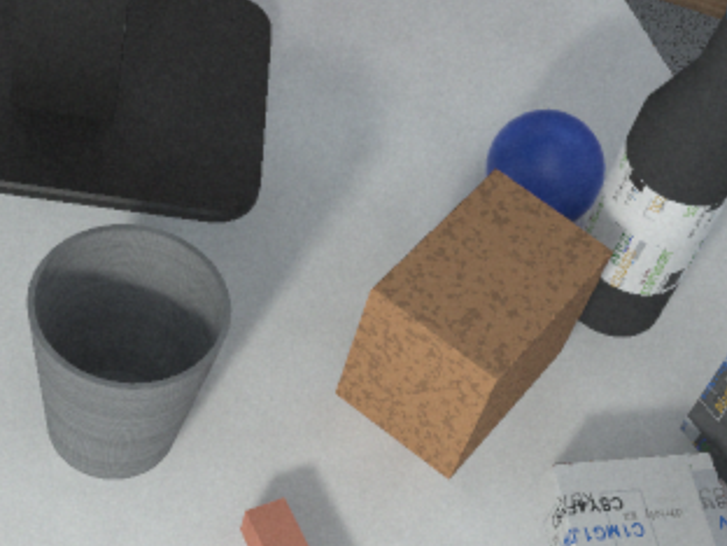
Q1. Is the ball at pixel x=551, y=159 or is the box at pixel x=469, y=320 the farther one from the camera? Use a full sentence.
A1. In terms of distance to the camera, between the ball at pixel x=551, y=159 and the box at pixel x=469, y=320 the larger belongs to the ball.

Q2. Is the spot at pixel x=73, y=54 or is the spot at pixel x=131, y=236 the farther one from the camera? Use a full sentence.
A2. In terms of distance to the camera, between the spot at pixel x=73, y=54 and the spot at pixel x=131, y=236 the larger belongs to the spot at pixel x=73, y=54.

Q3. Is the spot at pixel x=425, y=253 or is the spot at pixel x=208, y=5 the farther one from the camera? Use a full sentence.
A3. In terms of distance to the camera, between the spot at pixel x=425, y=253 and the spot at pixel x=208, y=5 the larger belongs to the spot at pixel x=208, y=5.

Q4. How far apart, point to point, are the cup at pixel x=124, y=334 and the box at pixel x=469, y=320? No need to be exact. Use a full sentence.
A4. The segment joining the cup at pixel x=124, y=334 and the box at pixel x=469, y=320 has a length of 17 cm.

Q5. From this vantage point, how far off is the cup at pixel x=124, y=334? No need to be exact. Use a full sentence.
A5. The cup at pixel x=124, y=334 is at a depth of 79 cm.

